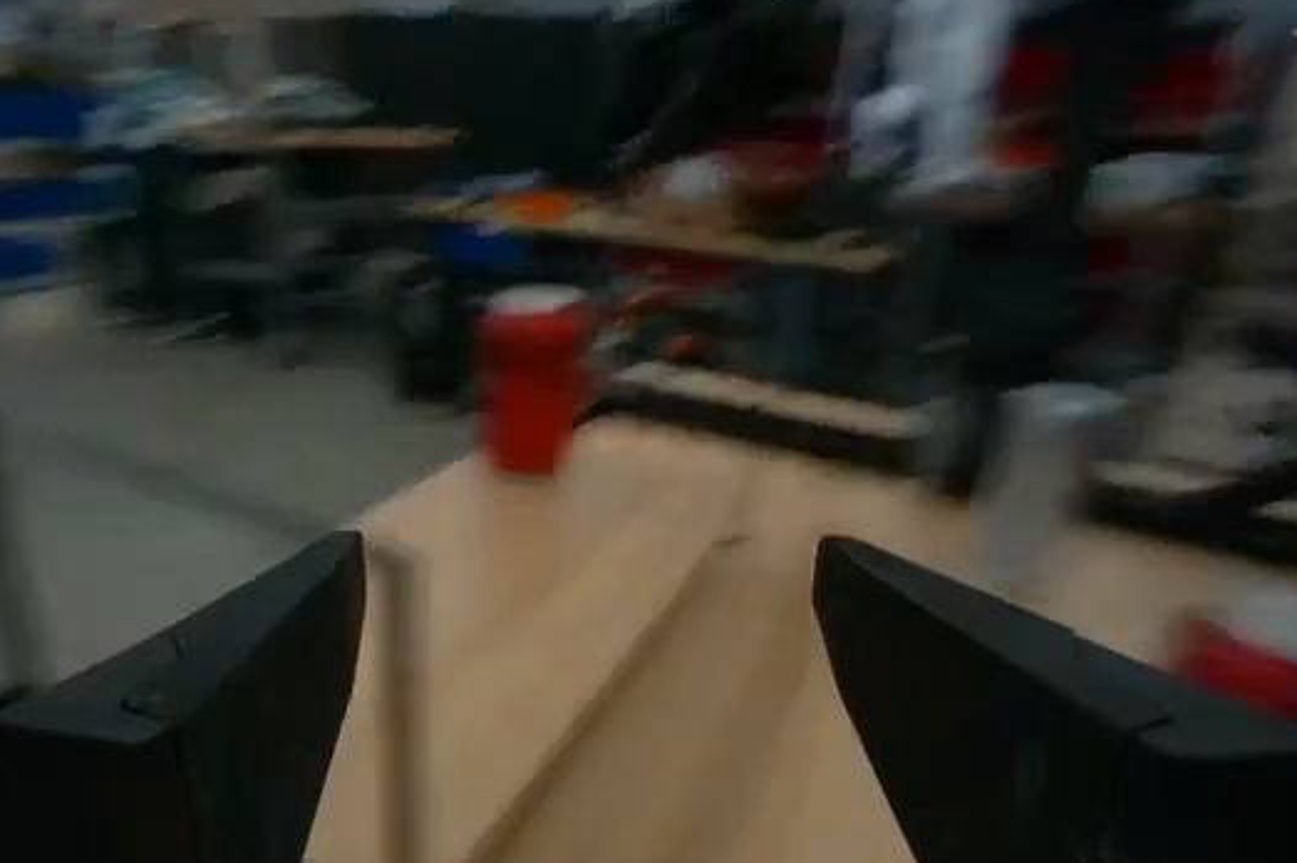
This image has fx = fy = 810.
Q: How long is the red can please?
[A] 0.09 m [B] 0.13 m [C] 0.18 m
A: [B] 0.13 m
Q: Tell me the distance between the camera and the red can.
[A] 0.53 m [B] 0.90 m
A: [A] 0.53 m
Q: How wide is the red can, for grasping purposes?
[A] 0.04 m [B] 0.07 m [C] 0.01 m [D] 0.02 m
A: [B] 0.07 m
